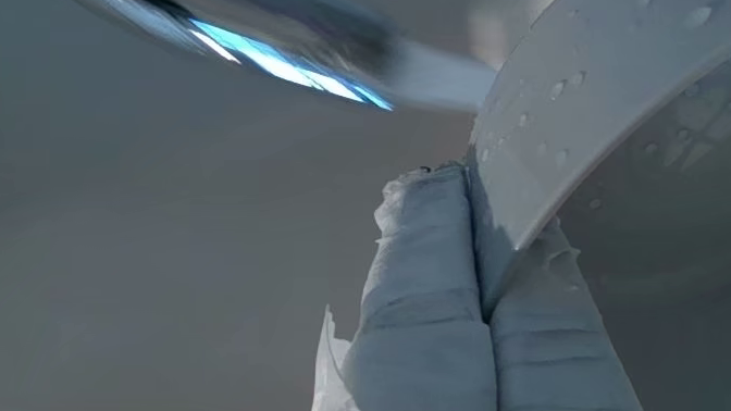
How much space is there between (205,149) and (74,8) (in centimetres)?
12.5

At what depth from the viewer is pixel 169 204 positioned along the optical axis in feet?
1.636

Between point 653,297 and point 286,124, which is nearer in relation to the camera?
point 653,297

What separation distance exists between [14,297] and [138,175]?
113mm

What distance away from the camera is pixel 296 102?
52.4cm

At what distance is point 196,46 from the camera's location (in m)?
0.506

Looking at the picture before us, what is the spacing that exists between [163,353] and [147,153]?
0.459 ft

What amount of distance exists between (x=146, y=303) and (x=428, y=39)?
289 mm

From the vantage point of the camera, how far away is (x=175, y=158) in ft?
1.640

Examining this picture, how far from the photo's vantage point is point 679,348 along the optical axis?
0.571 feet

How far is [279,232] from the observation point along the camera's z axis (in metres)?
0.520

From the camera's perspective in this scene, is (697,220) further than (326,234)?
No

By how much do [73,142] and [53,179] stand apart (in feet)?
0.091

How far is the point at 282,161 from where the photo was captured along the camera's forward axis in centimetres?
52.1

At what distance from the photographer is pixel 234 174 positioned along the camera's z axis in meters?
0.511

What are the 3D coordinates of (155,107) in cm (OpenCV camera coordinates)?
(-14.5, -6.8, 49.7)

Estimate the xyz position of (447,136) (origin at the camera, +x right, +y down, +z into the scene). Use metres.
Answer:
(0.066, -0.054, 0.559)

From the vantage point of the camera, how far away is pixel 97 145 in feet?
1.597

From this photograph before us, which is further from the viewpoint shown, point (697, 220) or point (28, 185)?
point (28, 185)

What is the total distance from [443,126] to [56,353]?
1.064 ft

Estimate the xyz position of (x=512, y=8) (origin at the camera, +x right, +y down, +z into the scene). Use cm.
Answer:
(11.6, -15.4, 54.9)
